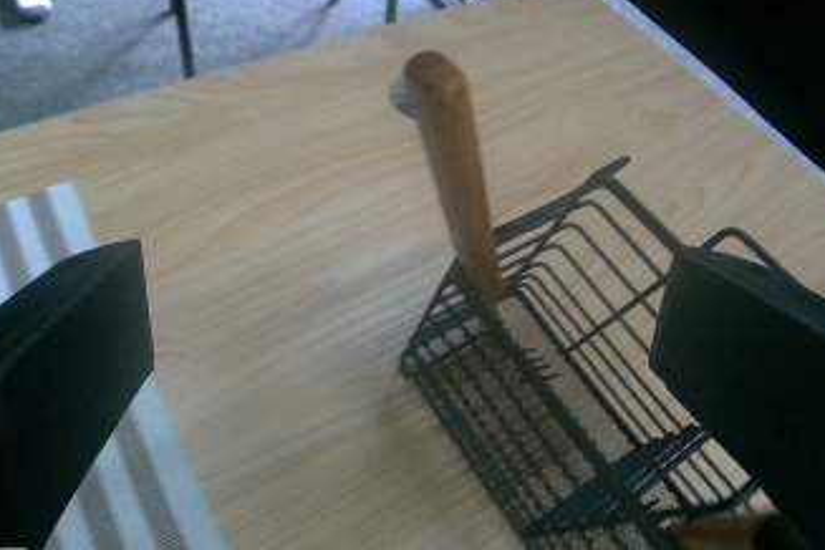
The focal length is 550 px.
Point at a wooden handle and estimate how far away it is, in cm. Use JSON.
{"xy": [437, 87], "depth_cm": 12.1}
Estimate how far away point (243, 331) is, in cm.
29.7
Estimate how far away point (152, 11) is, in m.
1.347
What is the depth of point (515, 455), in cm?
27.9
